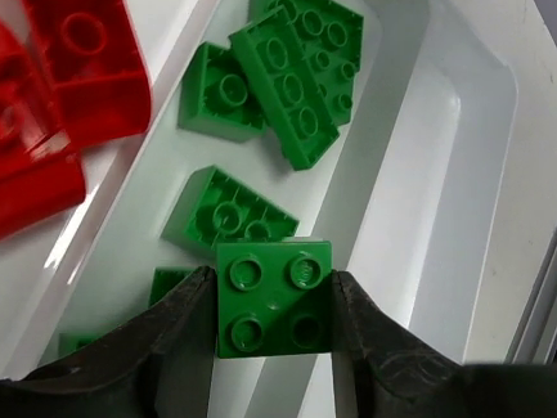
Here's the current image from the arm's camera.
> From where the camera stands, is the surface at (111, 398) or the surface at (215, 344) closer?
Looks like the surface at (111, 398).
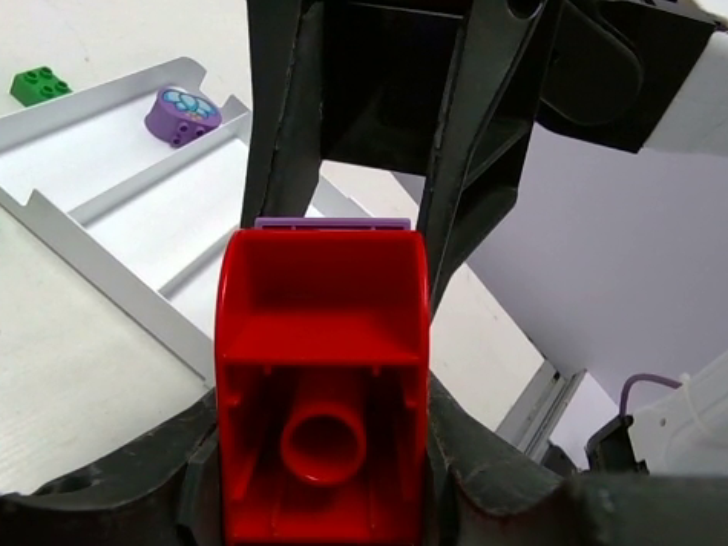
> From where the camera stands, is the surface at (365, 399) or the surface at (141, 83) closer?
Looks like the surface at (365, 399).
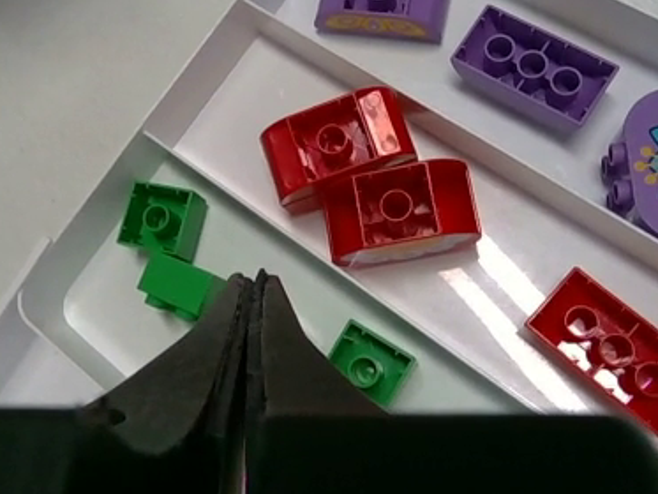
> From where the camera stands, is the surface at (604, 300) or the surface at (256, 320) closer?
Looks like the surface at (256, 320).
